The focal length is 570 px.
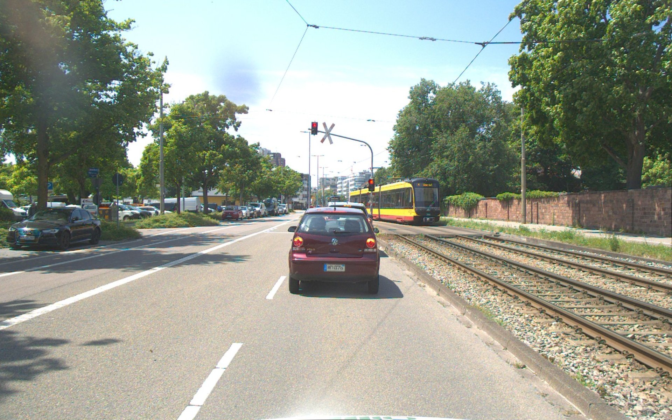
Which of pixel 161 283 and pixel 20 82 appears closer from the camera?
pixel 161 283

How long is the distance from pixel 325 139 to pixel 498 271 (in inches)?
872

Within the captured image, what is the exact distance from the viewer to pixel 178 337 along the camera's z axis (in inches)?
256

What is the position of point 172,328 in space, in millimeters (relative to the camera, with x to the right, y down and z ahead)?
(-2079, 1422, 6933)

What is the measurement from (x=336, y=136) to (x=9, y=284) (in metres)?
25.4

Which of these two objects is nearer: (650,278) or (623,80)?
(650,278)

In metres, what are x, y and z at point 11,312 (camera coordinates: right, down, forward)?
(-4.55, 1.39, 7.79)

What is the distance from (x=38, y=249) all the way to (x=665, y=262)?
67.3 feet

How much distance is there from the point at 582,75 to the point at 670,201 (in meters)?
6.45

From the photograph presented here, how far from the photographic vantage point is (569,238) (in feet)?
71.0

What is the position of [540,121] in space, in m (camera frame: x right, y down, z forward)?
(11.37, -4.64, 32.29)

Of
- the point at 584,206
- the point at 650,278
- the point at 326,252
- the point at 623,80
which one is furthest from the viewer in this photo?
the point at 584,206

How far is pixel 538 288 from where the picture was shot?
36.4ft

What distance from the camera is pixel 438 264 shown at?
1552cm

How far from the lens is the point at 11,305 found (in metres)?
8.42

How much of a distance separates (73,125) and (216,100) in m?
27.4

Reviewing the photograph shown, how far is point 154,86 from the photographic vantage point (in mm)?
27339

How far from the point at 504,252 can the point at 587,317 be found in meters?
11.2

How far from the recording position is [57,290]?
986 centimetres

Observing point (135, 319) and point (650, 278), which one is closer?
point (135, 319)

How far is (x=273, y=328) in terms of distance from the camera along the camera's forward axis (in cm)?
715

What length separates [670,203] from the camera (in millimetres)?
24569

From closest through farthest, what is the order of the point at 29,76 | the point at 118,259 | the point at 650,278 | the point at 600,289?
the point at 600,289 < the point at 650,278 < the point at 118,259 < the point at 29,76
